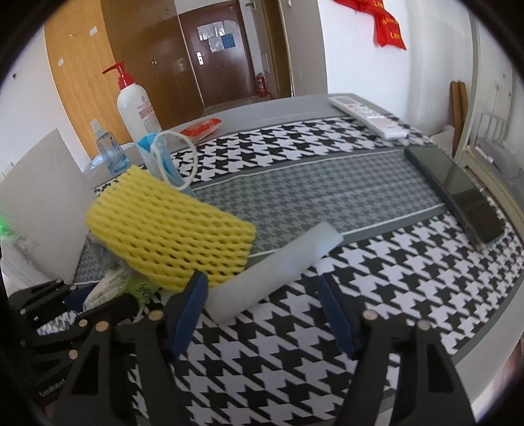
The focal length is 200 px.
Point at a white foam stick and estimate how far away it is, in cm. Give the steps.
Pixel: (282, 266)
Opposite edges: (265, 258), (282, 285)
Span in the image = √((282 − 265)² + (285 − 258)²) = 32 px
Actual span ≈ 2.1 cm
Depth = focal length × actual span ÷ span in the image = 200 × 2.1 ÷ 32 = 13.1 cm
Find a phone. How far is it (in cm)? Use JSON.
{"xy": [422, 157], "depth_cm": 17.9}
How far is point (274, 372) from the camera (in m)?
0.095
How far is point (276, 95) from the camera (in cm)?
244.7
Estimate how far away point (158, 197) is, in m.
0.128
